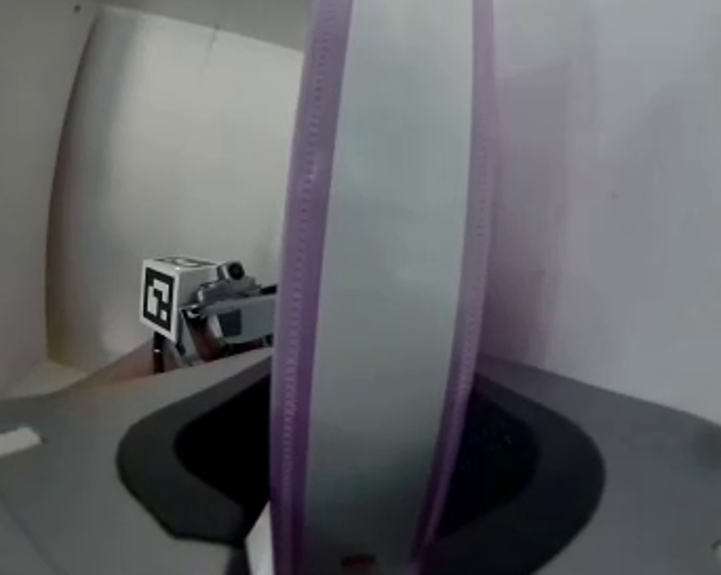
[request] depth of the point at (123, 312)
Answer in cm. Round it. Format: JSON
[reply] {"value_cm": 56}
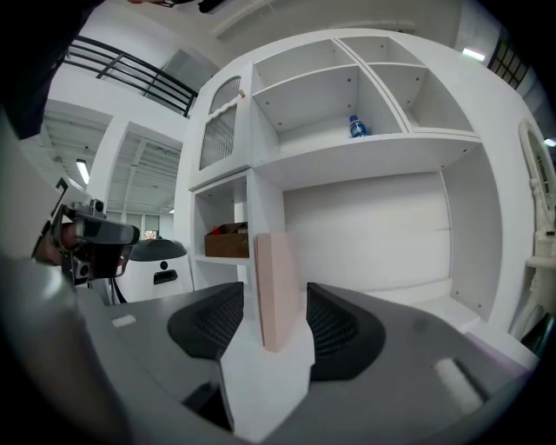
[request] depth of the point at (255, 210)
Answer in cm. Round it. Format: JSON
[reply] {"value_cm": 34}
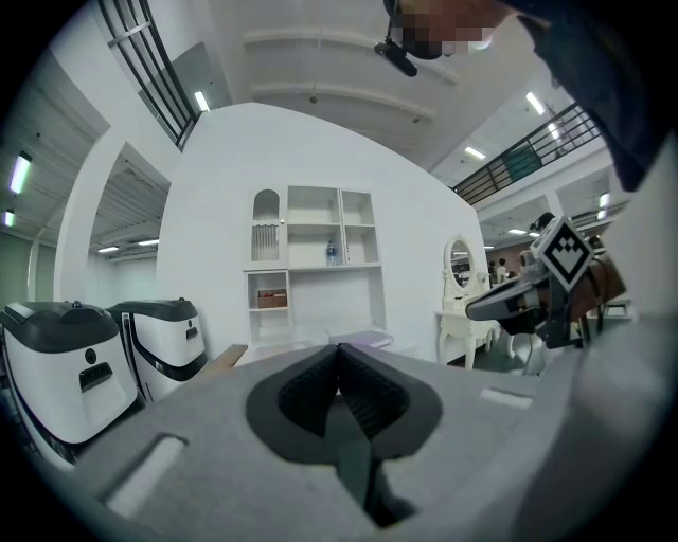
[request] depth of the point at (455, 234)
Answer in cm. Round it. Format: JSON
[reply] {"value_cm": 175}
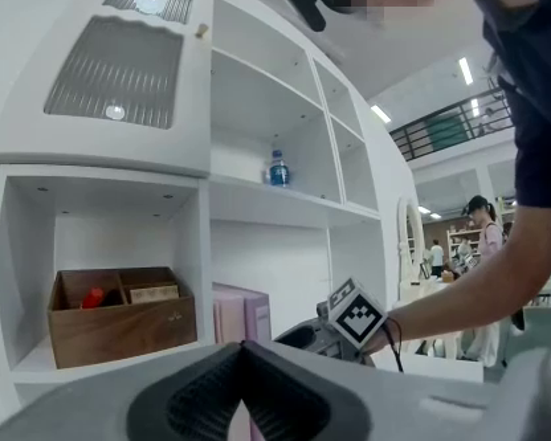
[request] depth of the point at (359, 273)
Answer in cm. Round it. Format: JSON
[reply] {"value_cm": 78}
